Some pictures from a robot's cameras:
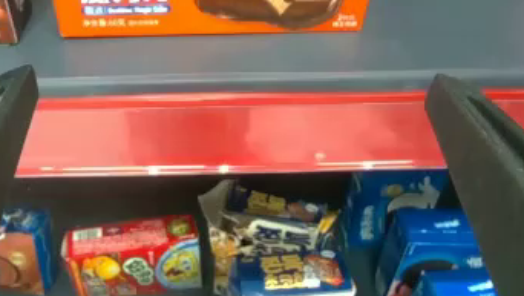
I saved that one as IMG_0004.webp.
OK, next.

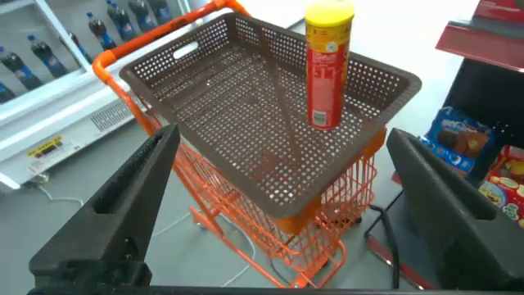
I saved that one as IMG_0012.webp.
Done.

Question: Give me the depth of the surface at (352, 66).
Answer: 526 mm

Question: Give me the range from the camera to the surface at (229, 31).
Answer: 713 mm

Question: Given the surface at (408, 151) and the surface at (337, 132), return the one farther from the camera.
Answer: The surface at (337, 132)

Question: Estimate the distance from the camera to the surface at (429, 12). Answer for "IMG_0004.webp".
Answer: 320 mm

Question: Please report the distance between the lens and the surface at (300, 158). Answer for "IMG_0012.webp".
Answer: 488 mm

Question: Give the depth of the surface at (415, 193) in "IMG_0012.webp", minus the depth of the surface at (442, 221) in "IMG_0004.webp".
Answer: -453 mm

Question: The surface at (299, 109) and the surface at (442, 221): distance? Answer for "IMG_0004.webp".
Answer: 346 mm

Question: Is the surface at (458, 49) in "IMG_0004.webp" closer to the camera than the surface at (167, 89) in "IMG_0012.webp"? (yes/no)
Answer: Yes

